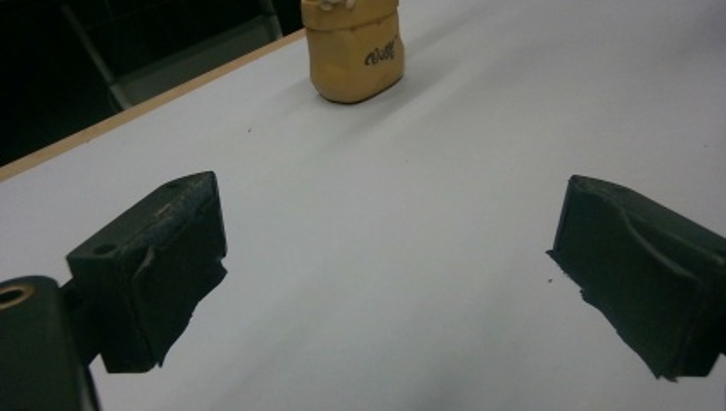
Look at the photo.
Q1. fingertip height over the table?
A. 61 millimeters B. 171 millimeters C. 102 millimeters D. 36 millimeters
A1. A

